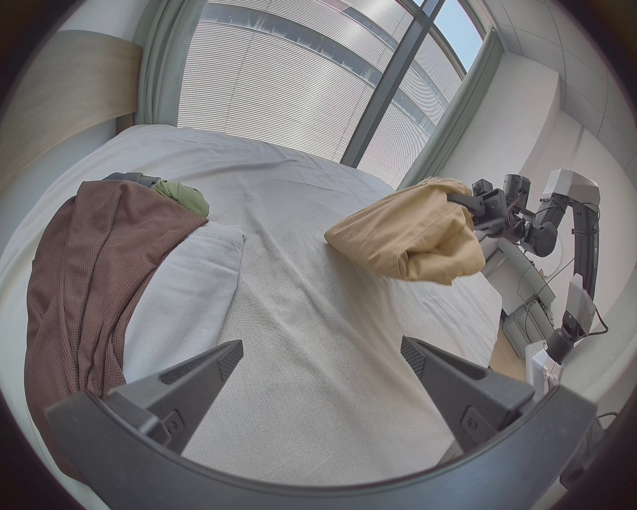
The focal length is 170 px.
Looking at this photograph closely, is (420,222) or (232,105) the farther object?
(232,105)

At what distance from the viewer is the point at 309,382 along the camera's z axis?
17.1 centimetres

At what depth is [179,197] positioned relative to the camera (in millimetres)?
229

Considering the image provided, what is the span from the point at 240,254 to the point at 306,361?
0.180 metres

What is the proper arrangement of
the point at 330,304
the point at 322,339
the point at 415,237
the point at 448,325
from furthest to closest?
the point at 448,325
the point at 330,304
the point at 322,339
the point at 415,237

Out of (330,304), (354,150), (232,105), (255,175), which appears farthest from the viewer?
(354,150)

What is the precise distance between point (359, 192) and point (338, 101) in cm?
89.5

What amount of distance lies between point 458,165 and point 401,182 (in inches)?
29.07

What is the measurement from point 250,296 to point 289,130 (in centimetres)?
128.1

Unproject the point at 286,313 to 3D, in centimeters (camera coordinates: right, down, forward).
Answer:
(-4.4, 8.0, 22.8)

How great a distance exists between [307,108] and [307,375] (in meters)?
1.443

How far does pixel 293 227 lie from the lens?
372 mm

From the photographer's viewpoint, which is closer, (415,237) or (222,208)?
(415,237)

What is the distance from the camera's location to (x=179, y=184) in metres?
0.239

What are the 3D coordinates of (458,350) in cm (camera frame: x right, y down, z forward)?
(32.0, 21.5, 29.3)

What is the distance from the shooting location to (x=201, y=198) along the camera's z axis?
25.9cm

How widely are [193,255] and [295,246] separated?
18.4cm

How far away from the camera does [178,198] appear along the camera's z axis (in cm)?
22.8

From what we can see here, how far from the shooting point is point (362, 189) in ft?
2.846

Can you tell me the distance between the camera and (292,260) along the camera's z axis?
30.4 centimetres

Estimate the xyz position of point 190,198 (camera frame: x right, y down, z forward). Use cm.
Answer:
(-21.7, -9.7, 24.1)

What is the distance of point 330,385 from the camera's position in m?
0.175
